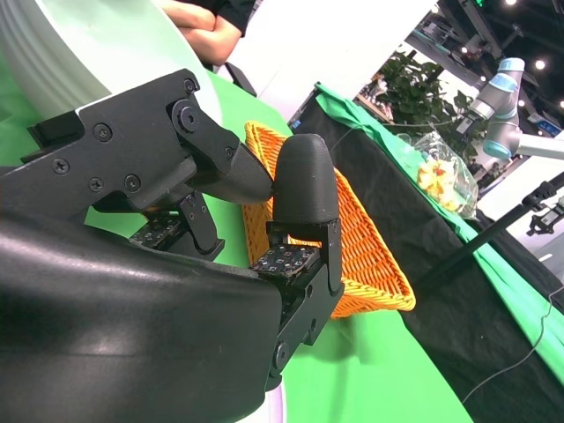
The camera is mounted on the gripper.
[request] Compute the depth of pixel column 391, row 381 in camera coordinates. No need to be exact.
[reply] 0.4 m
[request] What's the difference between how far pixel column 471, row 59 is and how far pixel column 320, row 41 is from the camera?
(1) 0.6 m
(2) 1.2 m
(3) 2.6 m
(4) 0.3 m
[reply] 3
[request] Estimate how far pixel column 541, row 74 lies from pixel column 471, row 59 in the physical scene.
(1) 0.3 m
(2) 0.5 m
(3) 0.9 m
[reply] 3
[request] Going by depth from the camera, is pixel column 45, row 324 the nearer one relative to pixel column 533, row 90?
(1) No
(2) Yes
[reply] 2
